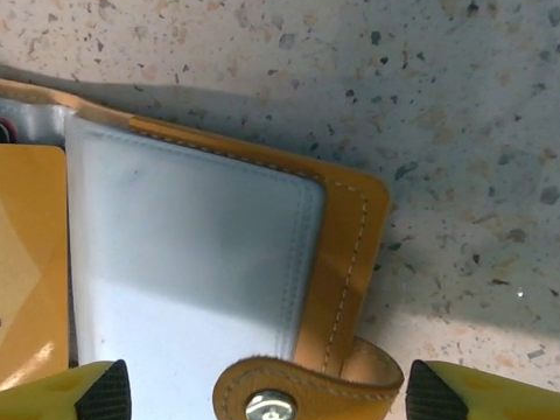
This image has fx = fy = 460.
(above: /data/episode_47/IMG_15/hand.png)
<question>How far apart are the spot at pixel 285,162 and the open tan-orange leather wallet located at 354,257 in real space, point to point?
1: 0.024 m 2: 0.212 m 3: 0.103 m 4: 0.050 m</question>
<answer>1</answer>
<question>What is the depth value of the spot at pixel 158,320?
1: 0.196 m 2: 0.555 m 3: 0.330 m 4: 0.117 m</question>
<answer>4</answer>
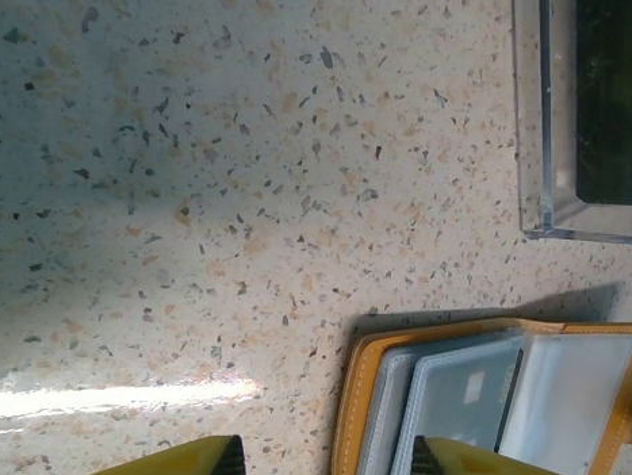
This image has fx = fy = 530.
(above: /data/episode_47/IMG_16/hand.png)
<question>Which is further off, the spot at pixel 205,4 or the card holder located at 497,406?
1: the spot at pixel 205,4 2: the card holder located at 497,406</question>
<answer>2</answer>
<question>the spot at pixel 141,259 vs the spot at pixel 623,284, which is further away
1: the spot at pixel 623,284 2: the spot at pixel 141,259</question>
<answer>1</answer>
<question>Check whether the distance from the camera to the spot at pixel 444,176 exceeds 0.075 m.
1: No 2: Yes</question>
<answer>2</answer>
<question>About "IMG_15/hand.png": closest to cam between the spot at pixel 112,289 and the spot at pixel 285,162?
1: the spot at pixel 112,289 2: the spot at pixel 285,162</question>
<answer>2</answer>
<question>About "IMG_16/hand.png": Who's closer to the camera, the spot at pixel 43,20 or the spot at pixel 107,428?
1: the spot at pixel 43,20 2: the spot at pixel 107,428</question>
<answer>1</answer>
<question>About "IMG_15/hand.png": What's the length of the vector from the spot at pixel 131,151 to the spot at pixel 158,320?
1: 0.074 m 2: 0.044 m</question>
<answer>2</answer>
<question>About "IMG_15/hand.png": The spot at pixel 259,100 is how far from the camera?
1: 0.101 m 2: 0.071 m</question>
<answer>1</answer>
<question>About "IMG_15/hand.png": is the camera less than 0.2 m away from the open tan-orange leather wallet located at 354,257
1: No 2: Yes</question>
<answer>2</answer>
